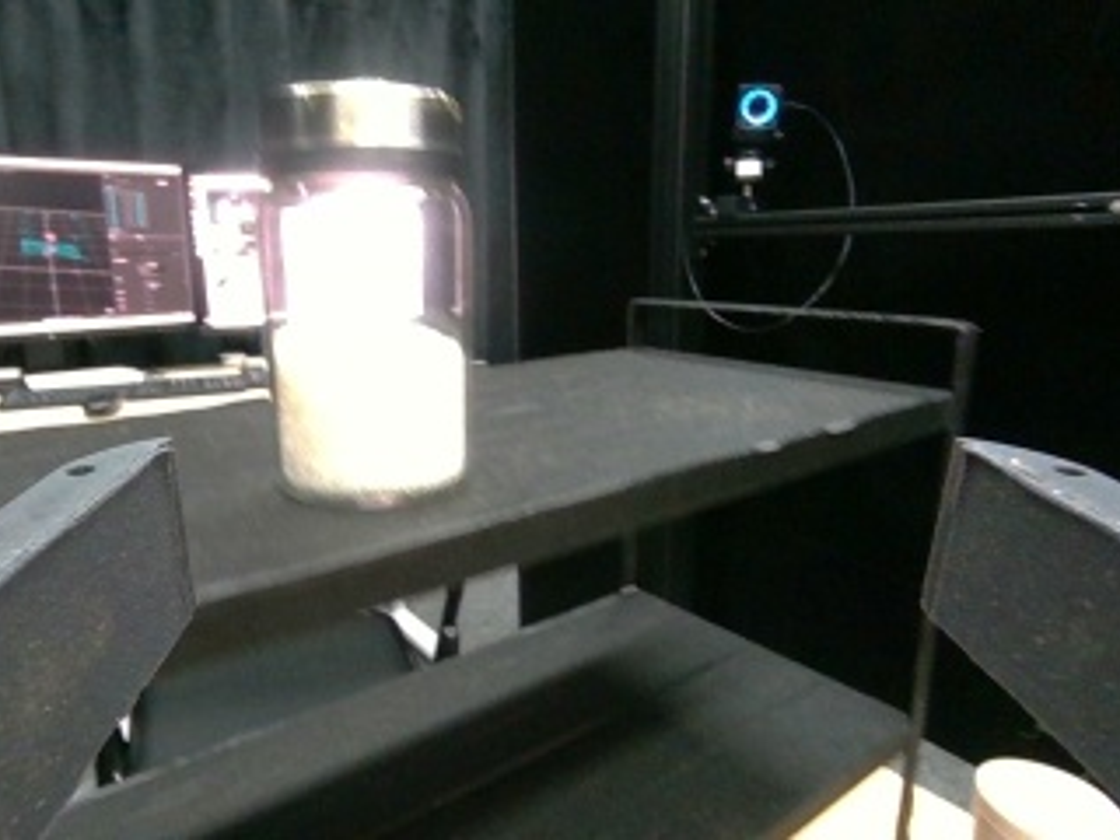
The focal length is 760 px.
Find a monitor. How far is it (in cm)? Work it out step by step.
Pixel: (8, 246)
Endpoints: (12, 159), (12, 337)
Apparent size = 337 − 159 = 178 px
Real size ≈ 38.6 cm
Depth = focal length × real size ÷ apparent size = 760 × 38.6 ÷ 178 = 164.8 cm
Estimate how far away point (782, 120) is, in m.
1.346
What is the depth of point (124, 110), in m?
1.921
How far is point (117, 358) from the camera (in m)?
1.910
